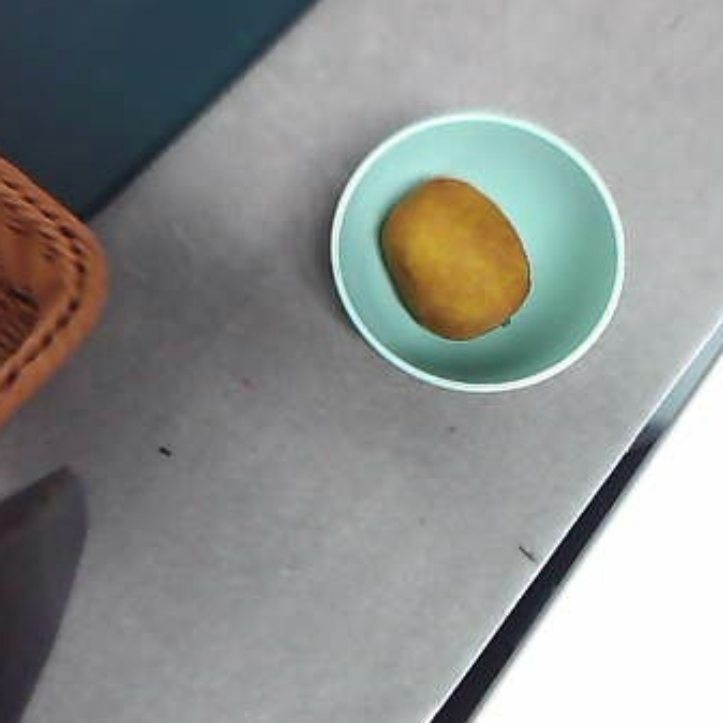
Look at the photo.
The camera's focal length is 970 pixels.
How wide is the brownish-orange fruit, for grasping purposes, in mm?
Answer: 56
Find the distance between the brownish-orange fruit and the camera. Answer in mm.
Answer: 406
